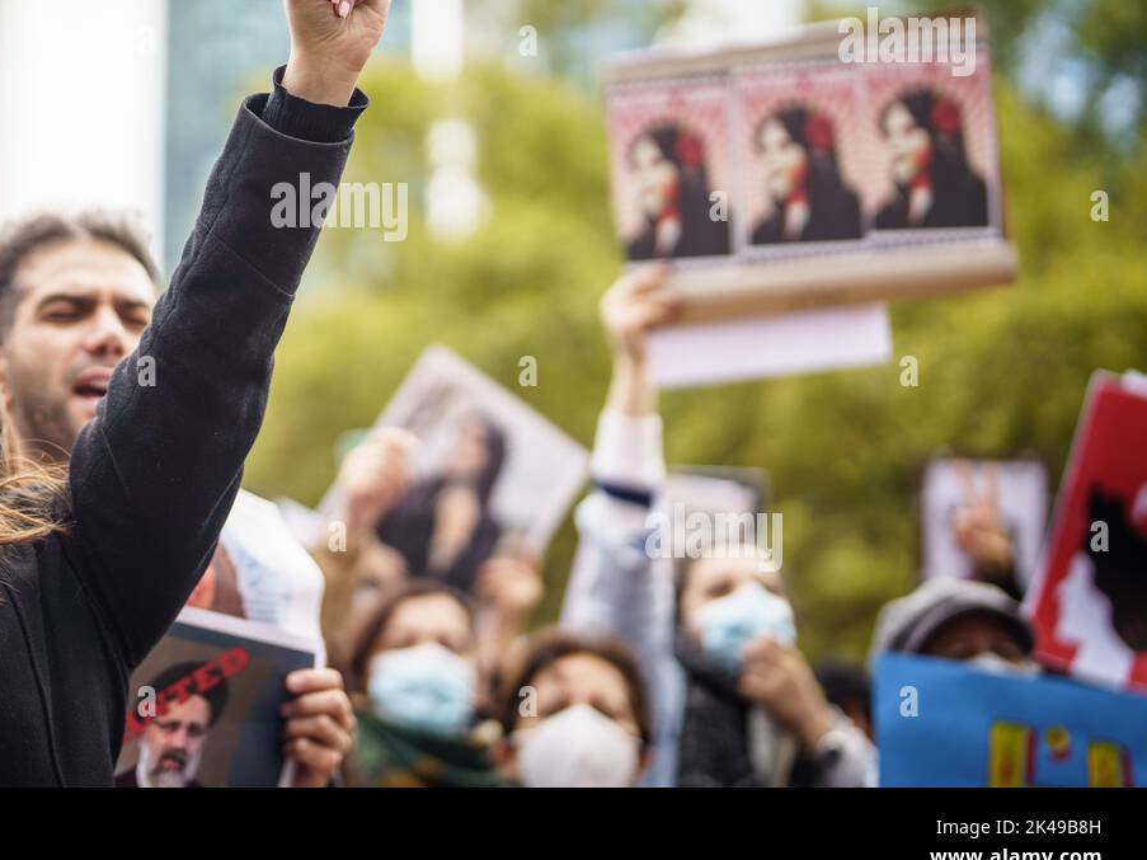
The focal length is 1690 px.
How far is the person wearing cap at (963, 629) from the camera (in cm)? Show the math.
Edges: (877, 621), (1033, 635)
Physical size ≈ 33.8 cm
Apparent size = √((1033 − 877)² + (635 − 621)²) = 157 px
Distance = focal length × physical size ÷ apparent size = 1690 × 33.8 ÷ 157 = 363.8 cm
